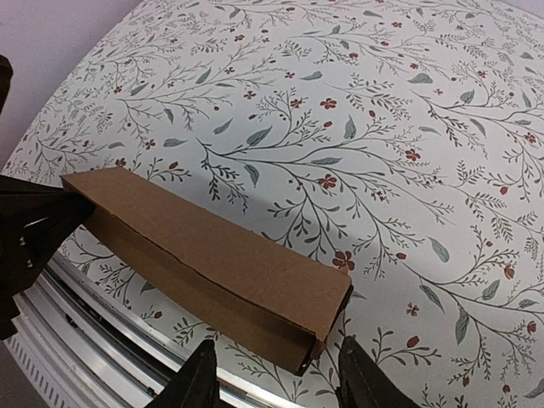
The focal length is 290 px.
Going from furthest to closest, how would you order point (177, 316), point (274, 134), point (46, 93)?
point (46, 93) → point (274, 134) → point (177, 316)

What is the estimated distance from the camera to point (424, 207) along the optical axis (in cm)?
23.1

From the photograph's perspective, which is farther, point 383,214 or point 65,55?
point 65,55

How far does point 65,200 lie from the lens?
0.15 meters

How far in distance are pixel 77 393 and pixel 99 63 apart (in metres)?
0.55

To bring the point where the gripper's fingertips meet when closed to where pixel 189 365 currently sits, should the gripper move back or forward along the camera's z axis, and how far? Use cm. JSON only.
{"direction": "back", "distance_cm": 1.9}

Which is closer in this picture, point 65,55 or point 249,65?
point 249,65

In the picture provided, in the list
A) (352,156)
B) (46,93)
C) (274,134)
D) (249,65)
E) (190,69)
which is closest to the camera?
(352,156)

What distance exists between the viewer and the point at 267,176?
0.895 feet

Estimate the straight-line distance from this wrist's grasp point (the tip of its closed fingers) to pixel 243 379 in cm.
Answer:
14.1

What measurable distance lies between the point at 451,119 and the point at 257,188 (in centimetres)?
22.0

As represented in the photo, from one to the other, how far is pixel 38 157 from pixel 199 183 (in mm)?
343

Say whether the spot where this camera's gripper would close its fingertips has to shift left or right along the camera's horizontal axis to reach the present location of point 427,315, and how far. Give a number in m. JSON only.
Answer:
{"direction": "right", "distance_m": 0.121}

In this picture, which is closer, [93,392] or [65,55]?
[93,392]

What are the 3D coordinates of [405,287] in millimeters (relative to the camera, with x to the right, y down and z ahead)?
(105, 68, 208)

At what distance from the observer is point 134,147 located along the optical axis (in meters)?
0.33

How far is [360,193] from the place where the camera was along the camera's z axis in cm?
24.9

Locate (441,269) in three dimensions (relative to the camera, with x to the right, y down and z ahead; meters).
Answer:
(0.138, 0.056, 0.207)

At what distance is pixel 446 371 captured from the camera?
17.2 cm

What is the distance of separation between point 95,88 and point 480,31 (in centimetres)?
64.7

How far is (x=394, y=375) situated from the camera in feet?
0.59

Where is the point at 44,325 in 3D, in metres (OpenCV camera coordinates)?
(-0.270, 0.146, 0.247)

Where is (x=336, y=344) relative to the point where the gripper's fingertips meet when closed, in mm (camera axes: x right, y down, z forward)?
(47, 56, 107)

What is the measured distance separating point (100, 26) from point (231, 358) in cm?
75.5

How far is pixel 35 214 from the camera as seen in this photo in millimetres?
129

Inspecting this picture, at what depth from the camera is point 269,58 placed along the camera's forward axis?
35.0 centimetres

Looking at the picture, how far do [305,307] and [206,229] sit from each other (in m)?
0.07
